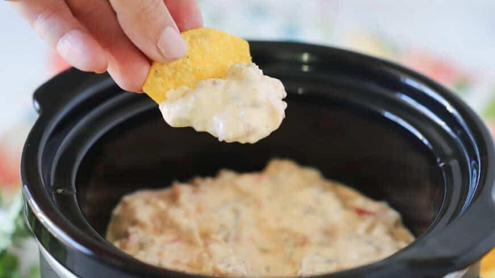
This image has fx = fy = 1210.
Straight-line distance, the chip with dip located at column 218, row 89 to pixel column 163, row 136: 0.121 meters.
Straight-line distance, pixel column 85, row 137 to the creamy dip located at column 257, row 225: 0.097 meters.
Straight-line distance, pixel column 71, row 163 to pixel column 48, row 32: 0.061 meters.
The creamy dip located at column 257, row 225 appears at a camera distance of 0.587 meters.
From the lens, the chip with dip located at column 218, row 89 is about 0.496 meters away.
